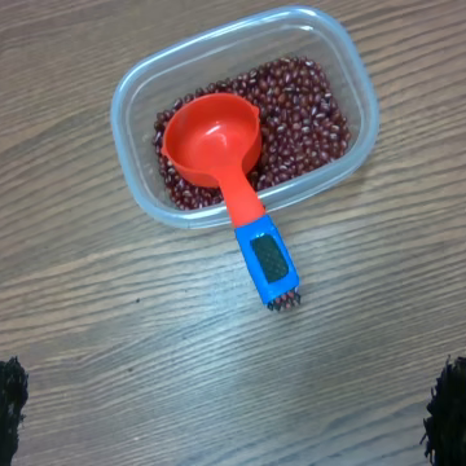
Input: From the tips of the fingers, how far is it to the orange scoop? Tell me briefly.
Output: 22.8cm, roughly.
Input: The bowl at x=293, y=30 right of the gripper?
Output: Yes.
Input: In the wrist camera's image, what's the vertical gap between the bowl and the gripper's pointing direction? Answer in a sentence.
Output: I'd say 7.7cm up.
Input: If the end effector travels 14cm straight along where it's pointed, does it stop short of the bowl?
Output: Yes.
